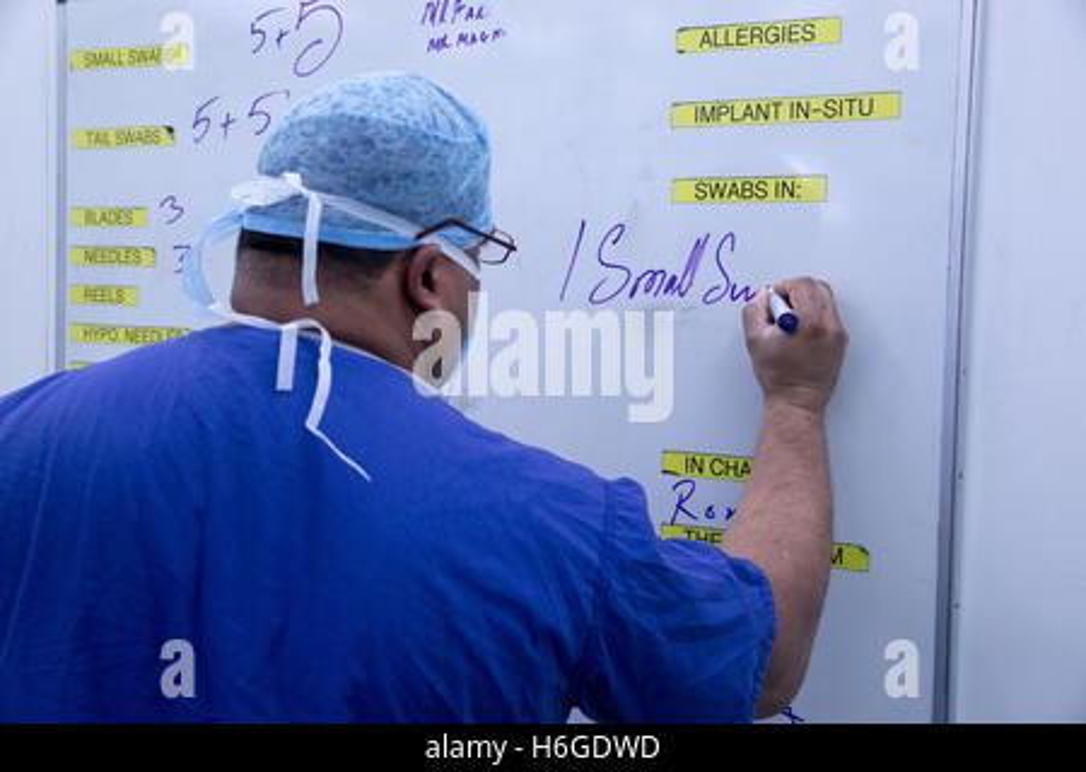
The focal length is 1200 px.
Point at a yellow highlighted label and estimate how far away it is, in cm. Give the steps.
Location: (787, 109)
Edge pixels: (672, 114), (898, 104)
Size in pixels = √((898 - 672)² + (114 - 104)²) = 226 px
True size ≈ 25.0 cm
Depth = focal length · true size / size in pixels = 1200 · 25.0 / 226 = 132.7 cm
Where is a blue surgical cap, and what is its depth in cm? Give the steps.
Location: (380, 160)
Edge pixels: (259, 165), (488, 158)
Size in pixels = √((488 - 259)² + (165 - 158)²) = 229 px
True size ≈ 20.7 cm
Depth = focal length · true size / size in pixels = 1200 · 20.7 / 229 = 108.5 cm
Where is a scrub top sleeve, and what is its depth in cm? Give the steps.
Location: (672, 626)
Edge pixels: (623, 481), (703, 720)
Size in pixels = √((703 - 623)² + (720 - 481)²) = 252 px
True size ≈ 21.7 cm
Depth = focal length · true size / size in pixels = 1200 · 21.7 / 252 = 103.3 cm
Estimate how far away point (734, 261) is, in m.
1.36
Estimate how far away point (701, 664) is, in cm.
103.9
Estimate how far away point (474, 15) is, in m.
1.46
